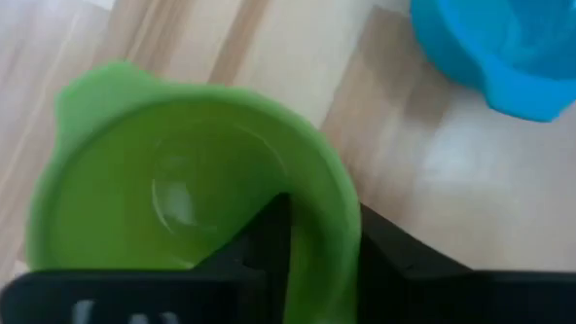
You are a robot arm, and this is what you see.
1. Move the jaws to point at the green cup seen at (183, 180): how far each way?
Getting the TCP in line with the green cup seen at (183, 180) takes 44 millimeters left and 11 millimeters up.
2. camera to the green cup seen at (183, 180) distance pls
The depth of the green cup seen at (183, 180) is 105 millimeters.
